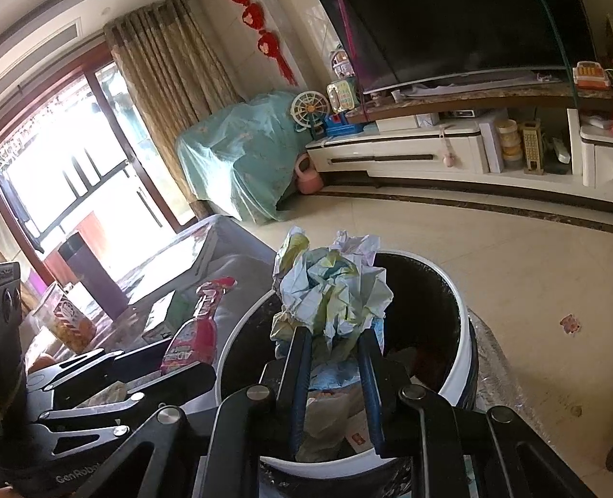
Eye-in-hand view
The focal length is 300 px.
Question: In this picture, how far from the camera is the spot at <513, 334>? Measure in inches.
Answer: 22.7 in.

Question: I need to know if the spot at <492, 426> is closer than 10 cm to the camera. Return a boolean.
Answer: True

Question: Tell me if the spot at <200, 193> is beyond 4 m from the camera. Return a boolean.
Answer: False

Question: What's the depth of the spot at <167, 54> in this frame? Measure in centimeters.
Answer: 194.2 cm.

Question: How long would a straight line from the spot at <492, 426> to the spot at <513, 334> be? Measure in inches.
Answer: 27.9 in.

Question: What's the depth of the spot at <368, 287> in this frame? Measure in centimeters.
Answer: 11.9 cm.

